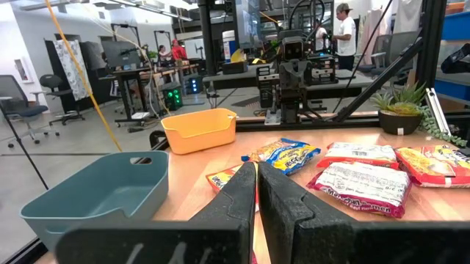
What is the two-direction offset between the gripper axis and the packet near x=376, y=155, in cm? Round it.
It's 25 centimeters to the right and 13 centimeters down in the gripper's frame.
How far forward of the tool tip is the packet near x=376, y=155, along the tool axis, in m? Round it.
Looks like 0.31 meters.
